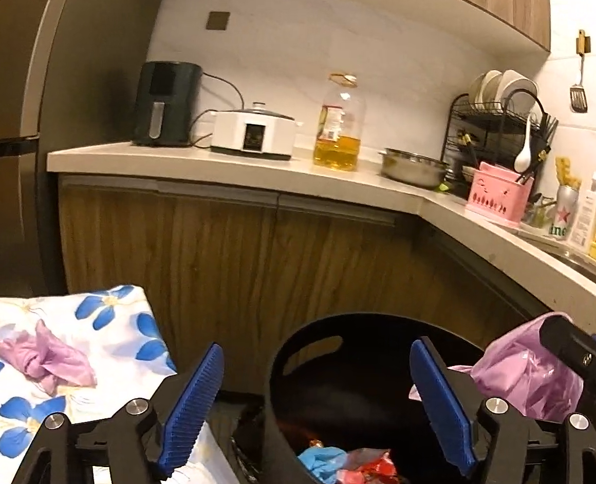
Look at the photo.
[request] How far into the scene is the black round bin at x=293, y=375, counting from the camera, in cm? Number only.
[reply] 27.2
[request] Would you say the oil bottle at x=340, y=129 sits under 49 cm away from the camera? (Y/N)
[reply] N
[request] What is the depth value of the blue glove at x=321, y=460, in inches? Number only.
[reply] 10.4
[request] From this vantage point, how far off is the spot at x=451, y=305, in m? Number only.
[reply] 0.563
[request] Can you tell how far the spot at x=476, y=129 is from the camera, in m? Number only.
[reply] 1.185
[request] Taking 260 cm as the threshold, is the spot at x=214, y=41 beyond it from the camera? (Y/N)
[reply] N
